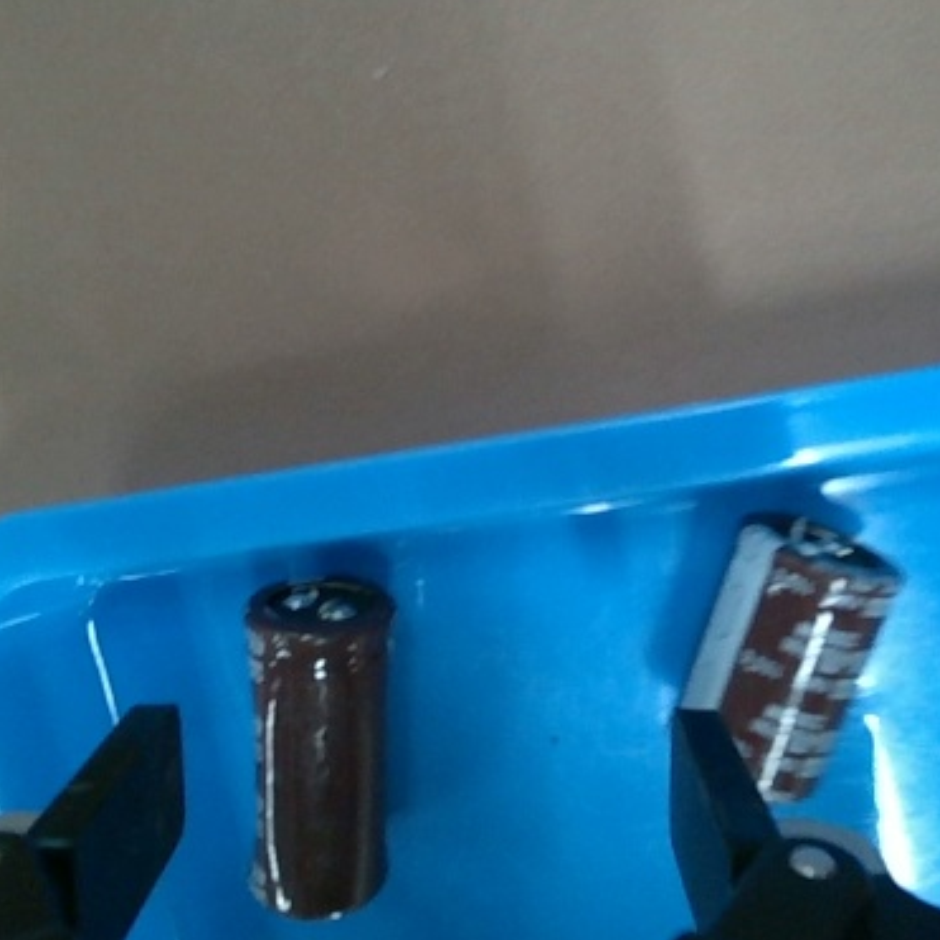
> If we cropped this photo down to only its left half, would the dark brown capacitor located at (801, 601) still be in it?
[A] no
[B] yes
A
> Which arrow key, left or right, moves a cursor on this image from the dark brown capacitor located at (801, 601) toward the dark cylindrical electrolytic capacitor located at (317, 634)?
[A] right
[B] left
B
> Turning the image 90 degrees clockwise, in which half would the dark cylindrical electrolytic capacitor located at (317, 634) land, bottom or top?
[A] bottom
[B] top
B
